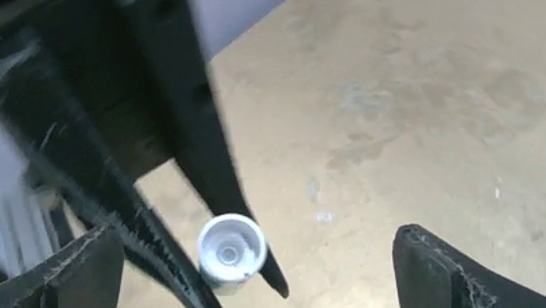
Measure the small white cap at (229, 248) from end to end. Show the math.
True size ~ 2.2 cm
Endpoints: (202, 271), (258, 226)
Apparent size = sqrt((258 - 202)**2 + (271 - 226)**2) = 72 px
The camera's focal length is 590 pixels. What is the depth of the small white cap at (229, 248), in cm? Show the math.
Depth = focal length * true size / apparent size = 590 * 2.2 / 72 = 18.0 cm
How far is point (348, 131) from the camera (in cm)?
62.5
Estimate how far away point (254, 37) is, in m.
0.786
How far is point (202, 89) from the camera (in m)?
0.193
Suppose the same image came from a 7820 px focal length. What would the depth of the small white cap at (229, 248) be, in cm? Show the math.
Depth = focal length * true size / apparent size = 7820 * 2.2 / 72 = 238.9 cm
